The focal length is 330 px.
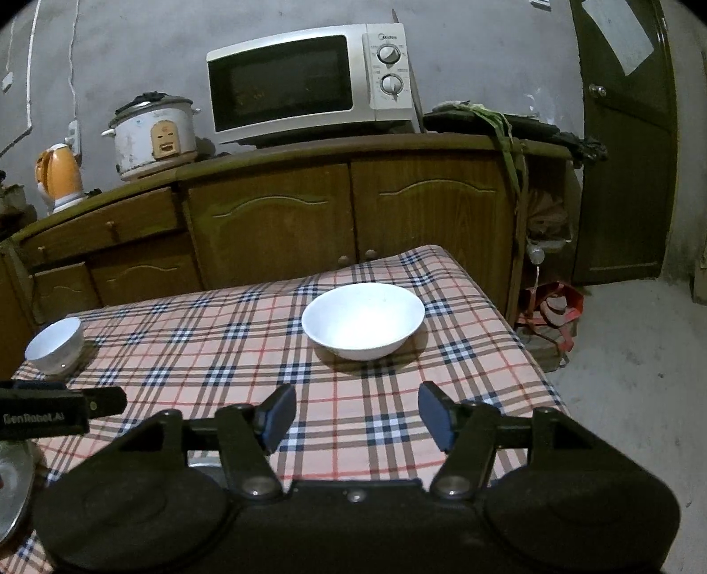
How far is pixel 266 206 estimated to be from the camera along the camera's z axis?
0.68m

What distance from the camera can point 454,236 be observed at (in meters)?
0.71

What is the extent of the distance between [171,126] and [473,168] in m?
0.81

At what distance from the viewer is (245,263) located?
2.407 feet

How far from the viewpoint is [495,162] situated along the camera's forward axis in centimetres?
63.4

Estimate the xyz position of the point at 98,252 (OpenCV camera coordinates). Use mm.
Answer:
(-695, -108, 709)

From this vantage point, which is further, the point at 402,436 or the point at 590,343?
the point at 590,343

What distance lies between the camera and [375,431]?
296 millimetres

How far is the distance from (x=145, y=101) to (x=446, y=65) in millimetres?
968

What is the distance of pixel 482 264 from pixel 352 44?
588 millimetres

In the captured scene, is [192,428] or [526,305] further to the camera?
[526,305]

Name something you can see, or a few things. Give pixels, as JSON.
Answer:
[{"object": "dark door", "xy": [622, 153]}]

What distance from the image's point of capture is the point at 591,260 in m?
1.29

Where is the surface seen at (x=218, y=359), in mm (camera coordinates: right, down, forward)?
(-186, 98, 420)

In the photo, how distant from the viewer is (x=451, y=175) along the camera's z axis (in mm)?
651

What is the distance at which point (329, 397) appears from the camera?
0.35 meters

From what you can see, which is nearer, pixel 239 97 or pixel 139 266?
pixel 239 97

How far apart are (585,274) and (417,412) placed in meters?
1.48
